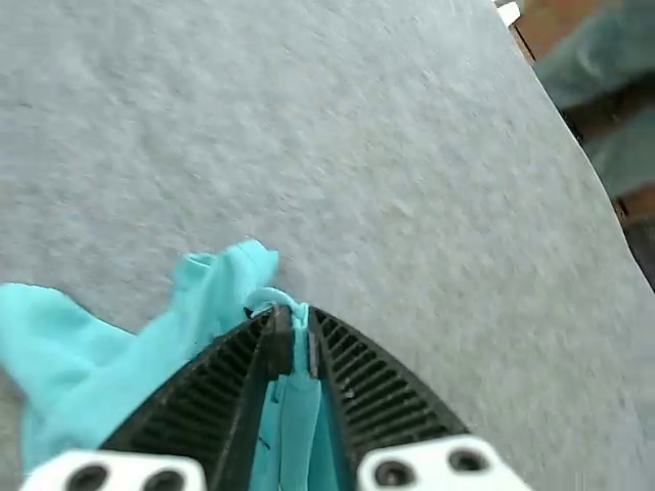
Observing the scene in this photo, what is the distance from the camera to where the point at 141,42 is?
0.280m

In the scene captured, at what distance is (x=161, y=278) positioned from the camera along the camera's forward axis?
0.260m

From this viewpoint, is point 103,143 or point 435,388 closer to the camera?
point 103,143

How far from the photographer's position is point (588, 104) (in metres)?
0.943

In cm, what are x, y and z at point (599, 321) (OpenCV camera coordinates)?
(21.5, 6.1, 35.5)

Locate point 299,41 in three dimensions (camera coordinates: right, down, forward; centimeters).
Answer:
(-1.1, -13.5, 31.4)

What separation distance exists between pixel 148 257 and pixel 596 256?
0.328 metres

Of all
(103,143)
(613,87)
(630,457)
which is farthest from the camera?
(613,87)

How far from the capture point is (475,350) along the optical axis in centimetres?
31.7

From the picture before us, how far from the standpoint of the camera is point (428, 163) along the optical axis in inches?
13.01

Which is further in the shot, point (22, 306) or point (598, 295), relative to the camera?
point (598, 295)

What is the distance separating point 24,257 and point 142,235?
0.058 meters

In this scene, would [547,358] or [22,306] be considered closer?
[22,306]

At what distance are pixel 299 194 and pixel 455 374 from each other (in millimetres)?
157

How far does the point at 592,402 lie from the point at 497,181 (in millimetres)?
175

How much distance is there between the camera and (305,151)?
30.2cm

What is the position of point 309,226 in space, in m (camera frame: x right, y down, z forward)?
(-0.004, -0.010, 0.293)

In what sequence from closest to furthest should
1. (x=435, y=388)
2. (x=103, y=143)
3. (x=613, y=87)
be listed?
(x=103, y=143) < (x=435, y=388) < (x=613, y=87)

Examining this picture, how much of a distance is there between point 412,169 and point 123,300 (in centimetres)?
20.4

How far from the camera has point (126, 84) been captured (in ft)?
0.896

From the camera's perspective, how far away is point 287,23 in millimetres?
313

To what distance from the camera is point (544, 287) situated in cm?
34.4

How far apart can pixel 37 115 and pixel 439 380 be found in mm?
286
